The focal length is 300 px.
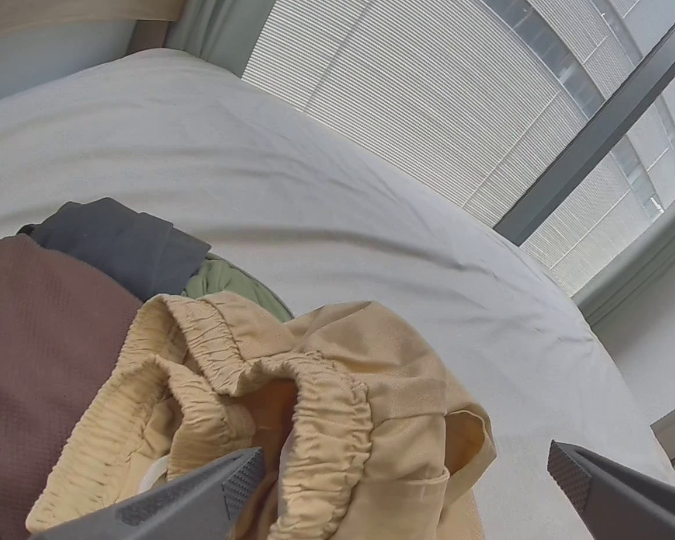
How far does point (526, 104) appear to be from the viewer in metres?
1.015

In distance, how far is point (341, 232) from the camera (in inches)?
18.68

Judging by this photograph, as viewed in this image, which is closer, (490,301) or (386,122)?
(490,301)

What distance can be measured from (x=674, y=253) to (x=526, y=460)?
1966 millimetres

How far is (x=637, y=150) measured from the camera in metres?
0.981

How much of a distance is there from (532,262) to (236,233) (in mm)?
1332

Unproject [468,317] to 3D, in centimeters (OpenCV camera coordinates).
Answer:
(23.1, 8.3, 49.8)

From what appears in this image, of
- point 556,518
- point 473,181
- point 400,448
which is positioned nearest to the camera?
point 400,448

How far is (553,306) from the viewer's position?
89.3 centimetres

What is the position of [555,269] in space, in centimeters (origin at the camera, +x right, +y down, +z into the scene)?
(121.6, -2.5, 143.1)

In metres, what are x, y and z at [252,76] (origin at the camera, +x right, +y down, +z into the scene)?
(-0.320, -0.678, 0.986)

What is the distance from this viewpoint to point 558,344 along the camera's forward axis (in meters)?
0.654

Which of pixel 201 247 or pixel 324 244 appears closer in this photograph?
pixel 201 247

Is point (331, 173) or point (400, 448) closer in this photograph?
point (400, 448)

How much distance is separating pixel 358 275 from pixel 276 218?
0.449 ft

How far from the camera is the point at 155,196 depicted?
0.331 m

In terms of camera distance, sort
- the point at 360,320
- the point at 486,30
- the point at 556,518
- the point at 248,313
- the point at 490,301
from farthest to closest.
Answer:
the point at 486,30, the point at 490,301, the point at 556,518, the point at 248,313, the point at 360,320

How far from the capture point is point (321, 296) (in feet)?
1.160

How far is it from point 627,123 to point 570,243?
27.17 inches

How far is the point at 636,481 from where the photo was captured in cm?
3.9

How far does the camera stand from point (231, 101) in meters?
0.695

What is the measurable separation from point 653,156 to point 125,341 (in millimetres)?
2003

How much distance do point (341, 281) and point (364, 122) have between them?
36.01 inches
